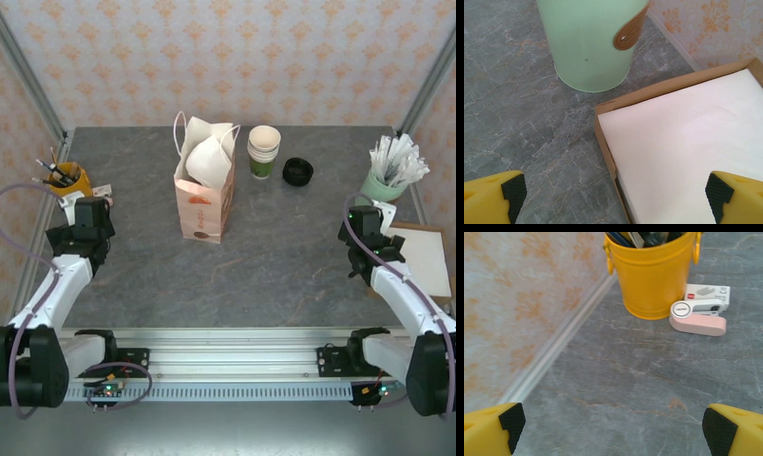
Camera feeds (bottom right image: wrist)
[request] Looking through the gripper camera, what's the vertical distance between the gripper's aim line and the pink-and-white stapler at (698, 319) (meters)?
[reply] up: 0.003
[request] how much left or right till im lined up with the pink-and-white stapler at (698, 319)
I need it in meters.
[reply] right: 0.103
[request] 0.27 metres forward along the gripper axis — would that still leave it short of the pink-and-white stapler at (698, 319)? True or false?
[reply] false
